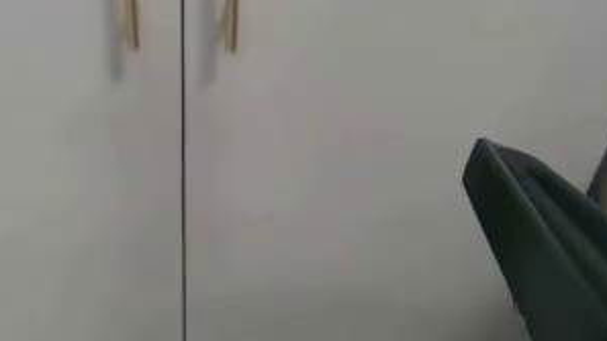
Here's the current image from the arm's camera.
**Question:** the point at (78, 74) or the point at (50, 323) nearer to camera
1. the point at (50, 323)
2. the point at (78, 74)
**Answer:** 2. the point at (78, 74)

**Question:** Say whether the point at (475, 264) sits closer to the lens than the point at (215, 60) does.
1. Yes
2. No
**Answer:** 2. No

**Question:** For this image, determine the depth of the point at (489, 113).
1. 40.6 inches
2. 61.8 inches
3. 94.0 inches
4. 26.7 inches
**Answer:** 4. 26.7 inches

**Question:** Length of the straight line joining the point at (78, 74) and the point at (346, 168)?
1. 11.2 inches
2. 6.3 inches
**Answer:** 1. 11.2 inches

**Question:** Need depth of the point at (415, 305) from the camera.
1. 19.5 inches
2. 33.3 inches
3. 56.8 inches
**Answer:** 2. 33.3 inches

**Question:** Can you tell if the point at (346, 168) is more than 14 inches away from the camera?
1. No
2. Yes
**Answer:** 2. Yes

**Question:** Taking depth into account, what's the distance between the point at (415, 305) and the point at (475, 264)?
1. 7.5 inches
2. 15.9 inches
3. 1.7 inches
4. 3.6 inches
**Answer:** 4. 3.6 inches

